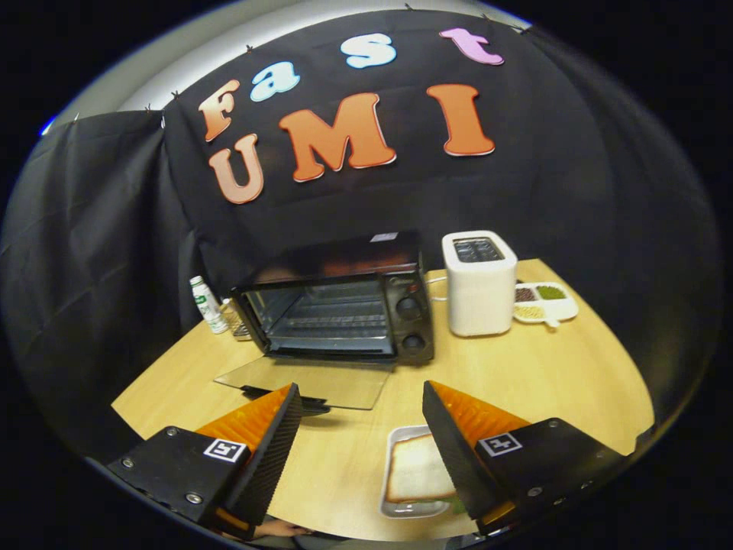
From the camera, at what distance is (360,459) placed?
0.765 feet

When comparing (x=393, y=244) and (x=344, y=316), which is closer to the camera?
(x=393, y=244)

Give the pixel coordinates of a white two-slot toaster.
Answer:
[479, 283]

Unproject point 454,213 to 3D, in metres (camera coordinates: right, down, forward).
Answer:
(0.257, -0.207, 0.679)

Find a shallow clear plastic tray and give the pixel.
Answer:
(415, 509)

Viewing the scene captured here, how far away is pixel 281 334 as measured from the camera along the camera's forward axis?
18.07 inches

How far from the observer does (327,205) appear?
2.492 ft

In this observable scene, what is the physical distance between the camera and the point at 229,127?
67.5 cm

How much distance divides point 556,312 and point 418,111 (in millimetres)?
674

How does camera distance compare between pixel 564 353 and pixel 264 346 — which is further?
pixel 264 346

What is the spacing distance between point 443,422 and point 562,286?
20.94 inches

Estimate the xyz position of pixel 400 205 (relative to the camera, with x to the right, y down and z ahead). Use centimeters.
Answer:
(10.1, -23.6, 70.7)

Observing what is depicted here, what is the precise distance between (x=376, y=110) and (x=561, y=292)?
28.53 inches

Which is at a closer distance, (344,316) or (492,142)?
(344,316)

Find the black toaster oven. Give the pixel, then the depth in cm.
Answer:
(337, 305), 51.5 cm

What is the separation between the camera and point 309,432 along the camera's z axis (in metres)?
0.286

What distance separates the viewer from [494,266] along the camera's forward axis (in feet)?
1.154

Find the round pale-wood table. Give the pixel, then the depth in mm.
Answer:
(547, 383), 267 mm

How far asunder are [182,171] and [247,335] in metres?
0.917

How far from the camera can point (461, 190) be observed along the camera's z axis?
25.34 inches

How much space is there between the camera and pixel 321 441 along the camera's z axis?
269mm
